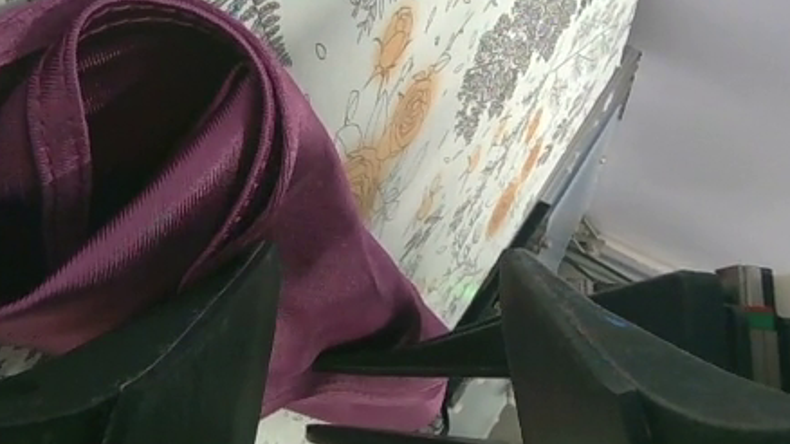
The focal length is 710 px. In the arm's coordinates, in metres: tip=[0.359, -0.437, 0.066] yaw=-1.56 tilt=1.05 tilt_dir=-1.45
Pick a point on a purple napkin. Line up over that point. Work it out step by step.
Purple napkin: at (110, 139)
Spot straight below the gripper: (312, 225)
Error right in the image ≈ -0.029 m
Error up in the image ≈ 0.039 m
Image right, in the arm's axes = (cos(yaw), sin(yaw)) = (cos(-1.56), sin(-1.56)) = (0.011, -1.000)
Image up, in the arm's axes = (-sin(yaw), cos(yaw)) = (1.000, 0.011)
Move = error right × image right + error up × image up = -0.029 × (0.011, -1.000) + 0.039 × (1.000, 0.011) = (0.039, 0.029) m
Goal = tip + move = (0.359, -0.437) + (0.039, 0.029) = (0.398, -0.408) m
Length of the move = √(0.039² + 0.029²) = 0.049 m
Lined up already (within 0.02 m)? 0.049 ≥ 0.02, so no
